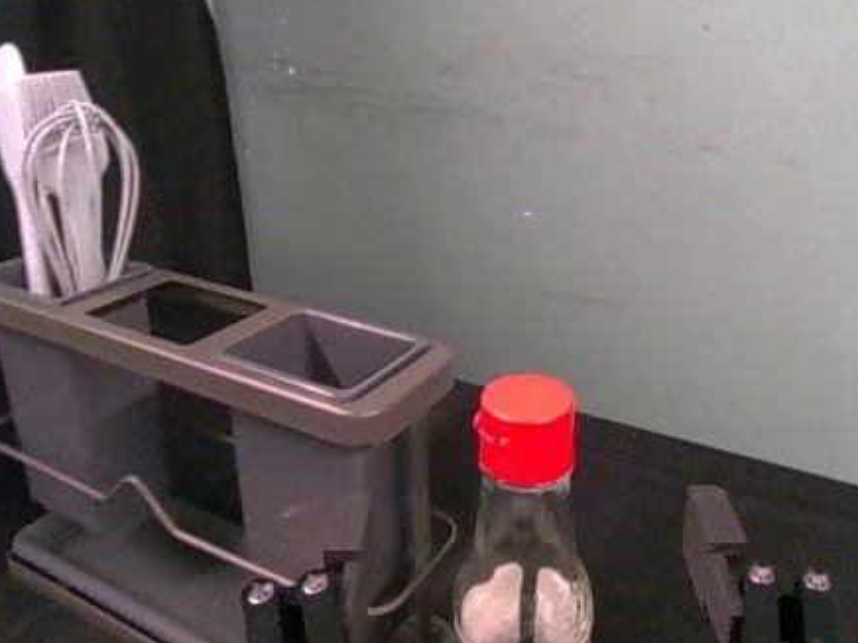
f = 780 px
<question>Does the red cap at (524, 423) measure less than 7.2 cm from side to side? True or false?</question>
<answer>true</answer>
